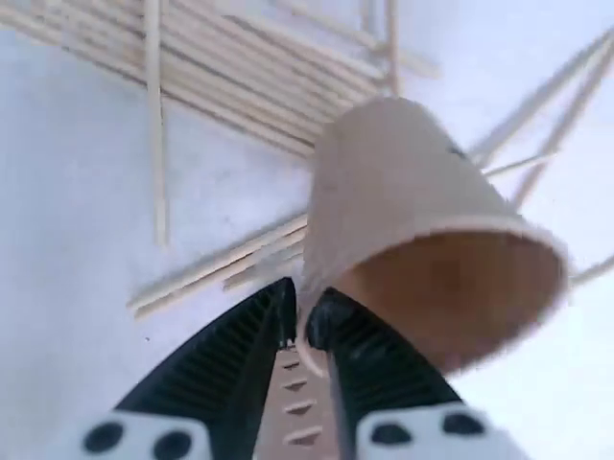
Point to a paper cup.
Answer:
(403, 212)

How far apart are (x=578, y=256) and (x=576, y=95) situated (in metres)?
0.095

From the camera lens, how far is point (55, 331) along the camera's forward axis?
228 mm

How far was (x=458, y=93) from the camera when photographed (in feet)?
0.732

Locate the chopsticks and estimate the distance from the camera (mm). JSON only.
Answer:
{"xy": [241, 72], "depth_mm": 206}

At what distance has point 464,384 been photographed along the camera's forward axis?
0.276 m

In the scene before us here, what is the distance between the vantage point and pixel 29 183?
8.17 inches

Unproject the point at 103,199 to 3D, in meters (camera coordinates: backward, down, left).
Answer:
(-0.214, -0.015, 0.106)

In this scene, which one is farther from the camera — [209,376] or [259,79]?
[259,79]

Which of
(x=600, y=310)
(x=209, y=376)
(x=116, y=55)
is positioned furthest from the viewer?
(x=600, y=310)

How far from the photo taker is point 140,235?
0.726 ft

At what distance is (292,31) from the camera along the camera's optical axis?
0.201 meters

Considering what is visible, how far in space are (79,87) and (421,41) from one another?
163 millimetres

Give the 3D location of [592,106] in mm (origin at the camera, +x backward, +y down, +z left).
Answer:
(-235, -67, -149)

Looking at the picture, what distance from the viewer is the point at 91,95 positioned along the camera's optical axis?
20.1 cm

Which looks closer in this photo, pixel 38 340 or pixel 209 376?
pixel 209 376

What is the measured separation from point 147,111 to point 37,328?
127 millimetres

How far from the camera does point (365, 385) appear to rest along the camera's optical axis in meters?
0.090

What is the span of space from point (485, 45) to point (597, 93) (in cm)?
7.0
